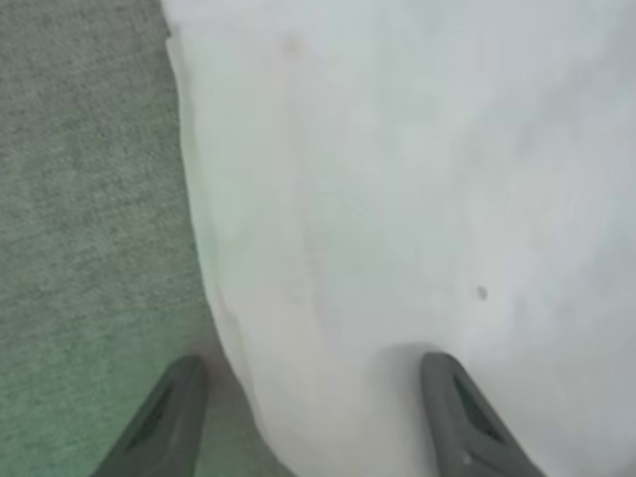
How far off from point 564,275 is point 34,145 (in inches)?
4.30

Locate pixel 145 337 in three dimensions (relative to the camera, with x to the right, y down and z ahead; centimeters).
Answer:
(-3.4, 2.0, 10.7)

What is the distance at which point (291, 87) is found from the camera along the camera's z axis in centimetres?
10.8

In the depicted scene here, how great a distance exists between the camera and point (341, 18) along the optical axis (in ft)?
0.36

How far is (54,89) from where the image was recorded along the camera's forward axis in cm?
11.2

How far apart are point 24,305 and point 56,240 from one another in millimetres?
14

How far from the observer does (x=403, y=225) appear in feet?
0.35

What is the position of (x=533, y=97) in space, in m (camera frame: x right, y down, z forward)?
(0.044, -0.029, 0.113)

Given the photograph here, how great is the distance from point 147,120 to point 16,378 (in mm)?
57

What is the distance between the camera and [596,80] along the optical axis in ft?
0.38

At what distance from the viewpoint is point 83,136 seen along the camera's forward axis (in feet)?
0.37

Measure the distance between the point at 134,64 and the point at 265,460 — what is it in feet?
0.27

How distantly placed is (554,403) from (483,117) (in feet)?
0.19

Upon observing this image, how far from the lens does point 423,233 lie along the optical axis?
0.352ft

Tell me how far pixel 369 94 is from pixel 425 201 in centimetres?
2.4

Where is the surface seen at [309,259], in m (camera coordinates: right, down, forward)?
(-0.002, 0.004, 0.104)

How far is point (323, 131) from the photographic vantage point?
108mm

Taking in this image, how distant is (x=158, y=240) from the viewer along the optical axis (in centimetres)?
10.9
